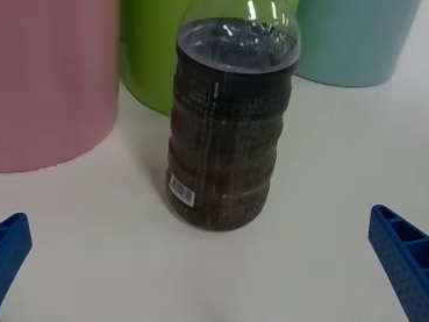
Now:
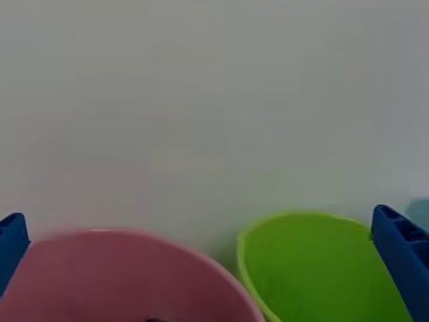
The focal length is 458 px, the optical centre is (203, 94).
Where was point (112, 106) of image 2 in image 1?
out of view
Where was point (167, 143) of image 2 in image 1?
out of view
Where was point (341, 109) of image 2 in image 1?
out of view
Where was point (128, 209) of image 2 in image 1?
out of view
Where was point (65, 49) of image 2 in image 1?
out of view
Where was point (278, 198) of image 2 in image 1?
out of view
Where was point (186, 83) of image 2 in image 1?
out of view
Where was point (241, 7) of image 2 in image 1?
out of view
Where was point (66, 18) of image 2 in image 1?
out of view
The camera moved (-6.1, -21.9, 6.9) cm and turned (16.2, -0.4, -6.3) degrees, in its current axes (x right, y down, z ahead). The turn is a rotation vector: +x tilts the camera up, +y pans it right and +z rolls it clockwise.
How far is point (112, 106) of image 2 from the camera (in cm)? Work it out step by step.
In image 1: out of view, so can't triangulate
Depth by eye ≈ 30.2 cm
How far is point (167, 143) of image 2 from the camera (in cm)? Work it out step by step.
In image 1: out of view, so can't triangulate
Depth by eye ≈ 32.8 cm
